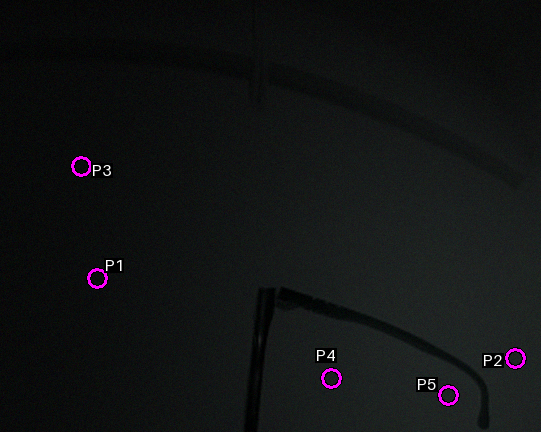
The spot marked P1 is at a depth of 54.4 cm.
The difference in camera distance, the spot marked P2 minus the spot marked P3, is 14.7 cm.
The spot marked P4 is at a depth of 58.4 cm.
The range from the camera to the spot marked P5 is 65.9 cm.
